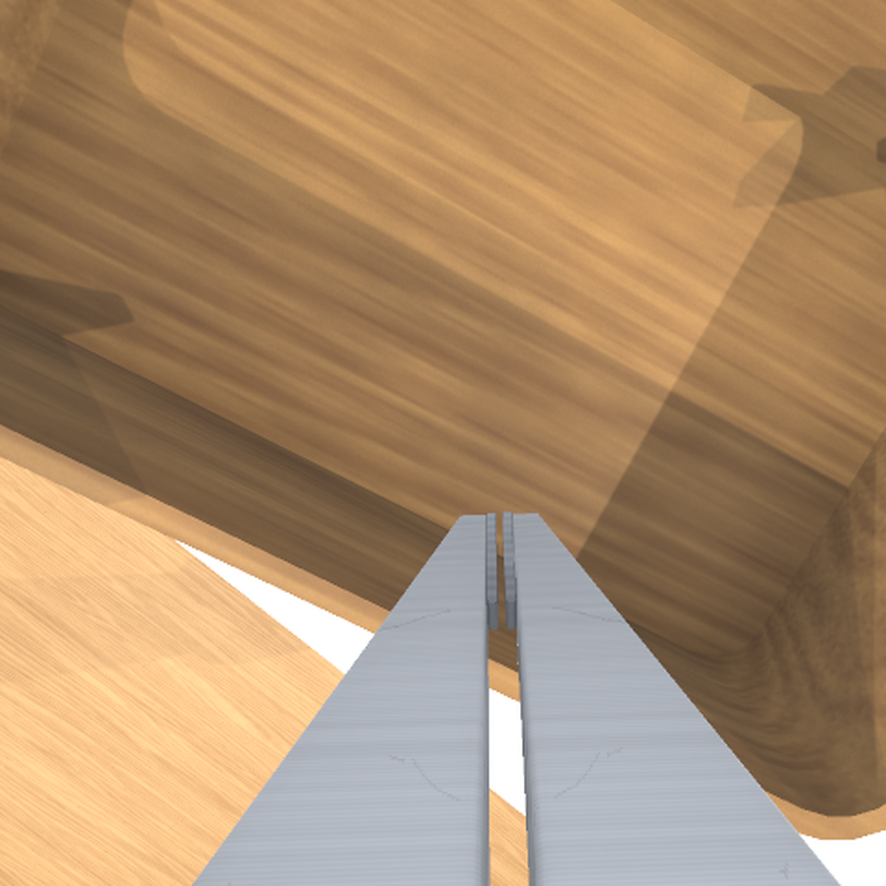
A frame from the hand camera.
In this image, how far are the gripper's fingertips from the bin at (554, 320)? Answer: 12 centimeters
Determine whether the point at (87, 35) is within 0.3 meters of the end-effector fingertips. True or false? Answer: true
